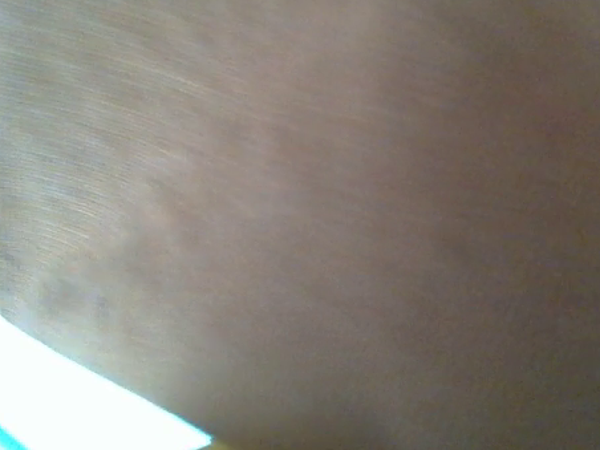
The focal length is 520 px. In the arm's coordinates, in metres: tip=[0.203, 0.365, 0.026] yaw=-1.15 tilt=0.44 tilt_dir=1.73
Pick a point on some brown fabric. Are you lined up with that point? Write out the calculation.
Brown fabric: at (412, 191)
Where the gripper would land: (398, 395)
Gap right in the picture ~ -0.001 m
Gap up in the picture ~ 0.040 m
Picture right, in the arm's axes = (cos(yaw), sin(yaw)) = (cos(-1.15), sin(-1.15)) = (0.408, -0.913)
Picture up, in the arm's axes = (-sin(yaw), cos(yaw)) = (0.913, 0.408)
Move = gap right * picture right + gap up * picture up = -0.001 * (0.408, -0.913) + 0.040 * (0.913, 0.408) = (0.036, 0.017) m
Goal = tip + move = (0.203, 0.365) + (0.036, 0.017) = (0.239, 0.382) m
Distance to move = sqrt(0.036**2 + 0.017**2) = 0.040 m
Lined up (within 0.02 m)? 0.040 >= 0.02, so no
